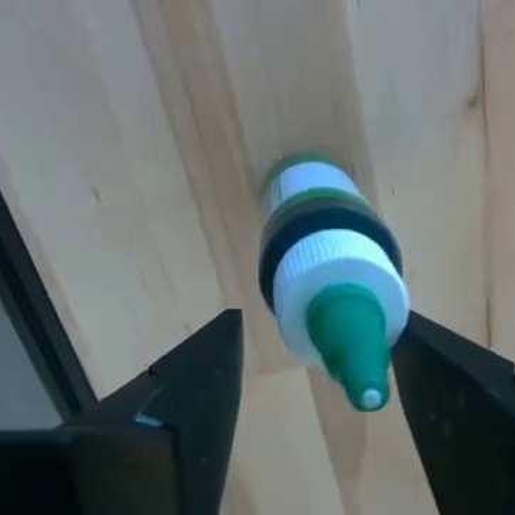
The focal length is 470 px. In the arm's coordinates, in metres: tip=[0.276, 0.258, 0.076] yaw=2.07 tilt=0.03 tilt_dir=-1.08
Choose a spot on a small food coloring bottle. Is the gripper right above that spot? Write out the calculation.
Small food coloring bottle: pixel (331, 292)
Where the gripper would land: (316, 230)
Offset right in the picture ≈ -0.002 m
Offset up in the picture ≈ 0.020 m, after correcting for the viewing angle (in raw pixels, the point is below the landing spot)
Picture right, in the arm's axes = (cos(yaw), sin(yaw)) = (cos(2.07), sin(2.07)) = (-0.479, 0.878)
Picture up, in the arm's axes = (-sin(yaw), cos(yaw)) = (-0.878, -0.479)
Move = offset right · picture right + offset up · picture up = -0.002 · (-0.479, 0.878) + 0.020 · (-0.878, -0.479) = (-0.017, -0.011) m
Target = tip + move = (0.276, 0.258) + (-0.017, -0.011) = (0.259, 0.247) m
Length of the move = √((-0.017)² + (-0.011)²) = 0.02025 m
Lined up (within 0.02 m)? 0.02025 ≥ 0.02, so no
